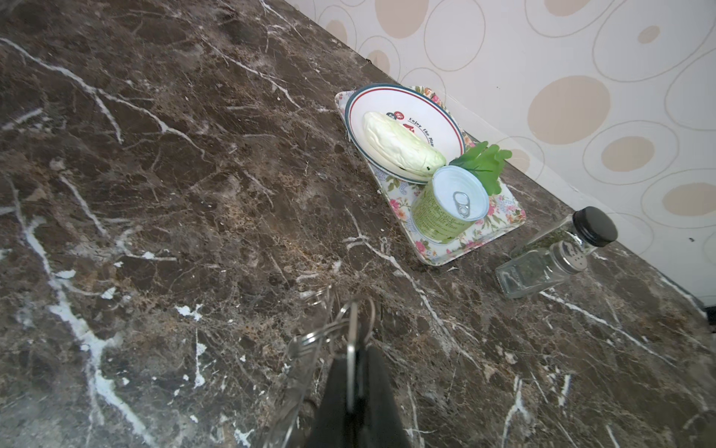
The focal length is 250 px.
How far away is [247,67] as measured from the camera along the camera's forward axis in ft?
1.317

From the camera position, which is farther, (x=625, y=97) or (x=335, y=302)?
(x=625, y=97)

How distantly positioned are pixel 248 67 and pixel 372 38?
0.261m

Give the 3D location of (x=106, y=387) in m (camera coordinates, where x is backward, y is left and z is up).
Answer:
(-0.191, 0.192, -0.118)

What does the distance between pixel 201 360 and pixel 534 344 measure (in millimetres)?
362

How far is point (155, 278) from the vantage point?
23.3 centimetres

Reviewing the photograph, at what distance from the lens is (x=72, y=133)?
0.275 meters

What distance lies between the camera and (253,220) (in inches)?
11.17

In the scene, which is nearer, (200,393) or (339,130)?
(200,393)

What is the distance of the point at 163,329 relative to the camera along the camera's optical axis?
216 mm

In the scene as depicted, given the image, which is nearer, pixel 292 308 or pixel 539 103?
pixel 292 308

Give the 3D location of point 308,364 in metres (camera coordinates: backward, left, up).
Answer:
(-0.231, 0.045, -0.123)

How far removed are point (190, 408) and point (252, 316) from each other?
0.246 ft

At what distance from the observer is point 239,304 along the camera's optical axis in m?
0.241

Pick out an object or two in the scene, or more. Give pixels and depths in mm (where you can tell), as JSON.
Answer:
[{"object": "white plate", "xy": [387, 98], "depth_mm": 428}, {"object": "pale leafy vegetable", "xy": [398, 150], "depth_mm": 338}, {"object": "keyring", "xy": [351, 350]}, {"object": "floral tray", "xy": [462, 248], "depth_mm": 336}, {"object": "green can", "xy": [450, 205], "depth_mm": 286}]

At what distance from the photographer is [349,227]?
312 mm

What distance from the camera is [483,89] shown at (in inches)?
18.01

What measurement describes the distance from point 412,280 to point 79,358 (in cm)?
30.4
